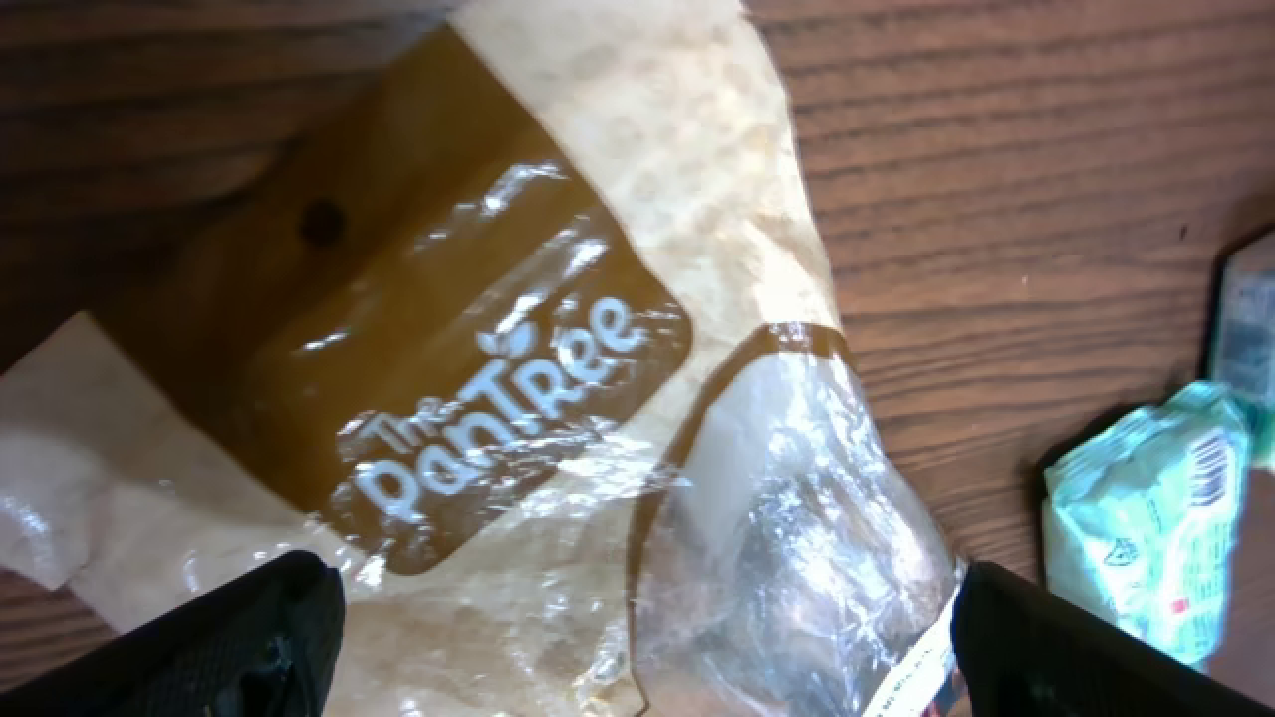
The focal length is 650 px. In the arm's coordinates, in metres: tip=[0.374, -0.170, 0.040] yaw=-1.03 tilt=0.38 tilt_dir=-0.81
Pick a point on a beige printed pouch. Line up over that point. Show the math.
Beige printed pouch: pixel (475, 377)
Where the gripper would land: (562, 457)
Offset right in the image ≈ -0.016 m
Offset up in the image ≈ 0.020 m
Image right, in the arm's axes = (cos(yaw), sin(yaw)) = (cos(-1.03), sin(-1.03)) = (0.515, -0.857)
Image up, in the arm's axes = (-sin(yaw), cos(yaw)) = (0.857, 0.515)
Move = offset right × image right + offset up × image up = -0.016 × (0.515, -0.857) + 0.020 × (0.857, 0.515) = (0.009, 0.024) m
New position = tip + move = (0.374, -0.170) + (0.009, 0.024) = (0.383, -0.146) m
Length of the move = √(0.009² + 0.024²) = 0.026 m
Already lined up (within 0.02 m)? 0.026 ≥ 0.02, so no
